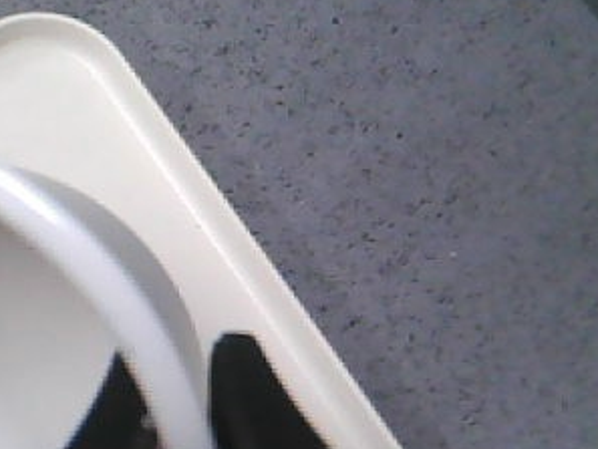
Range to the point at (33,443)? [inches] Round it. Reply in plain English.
The point at (33,443) has a depth from the camera of 7 inches.

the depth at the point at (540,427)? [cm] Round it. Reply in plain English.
The point at (540,427) sits 39 centimetres from the camera.

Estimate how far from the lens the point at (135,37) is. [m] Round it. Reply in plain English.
The estimated depth of the point at (135,37) from the camera is 0.39 metres.

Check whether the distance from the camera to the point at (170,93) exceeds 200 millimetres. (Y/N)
Y

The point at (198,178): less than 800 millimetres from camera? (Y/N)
Y

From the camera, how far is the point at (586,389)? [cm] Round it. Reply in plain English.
The point at (586,389) has a depth from the camera of 40 centimetres.

